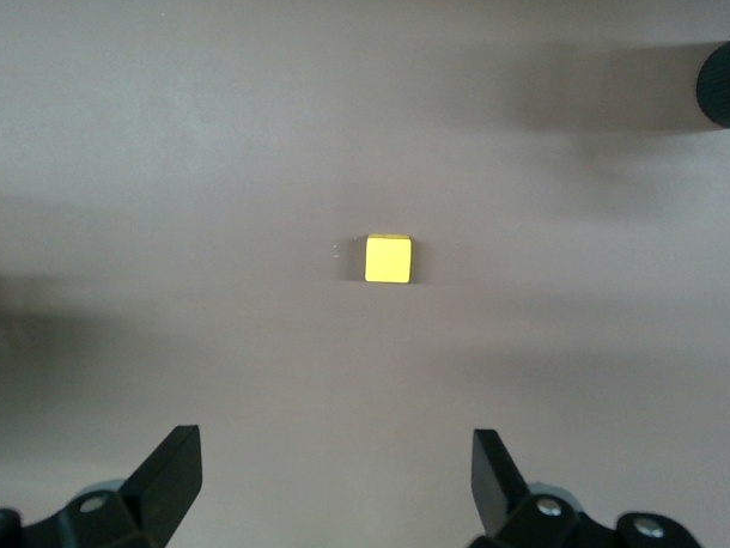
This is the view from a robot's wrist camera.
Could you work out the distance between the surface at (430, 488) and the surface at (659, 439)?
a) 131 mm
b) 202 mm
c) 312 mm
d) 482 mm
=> c)
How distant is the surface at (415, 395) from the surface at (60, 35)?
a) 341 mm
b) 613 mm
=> b)
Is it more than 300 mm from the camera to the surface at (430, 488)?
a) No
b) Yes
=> b)
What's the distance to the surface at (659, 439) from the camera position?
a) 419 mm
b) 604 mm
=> b)
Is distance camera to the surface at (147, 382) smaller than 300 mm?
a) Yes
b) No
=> b)
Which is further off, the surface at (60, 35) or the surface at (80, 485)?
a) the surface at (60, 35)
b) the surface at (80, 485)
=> b)
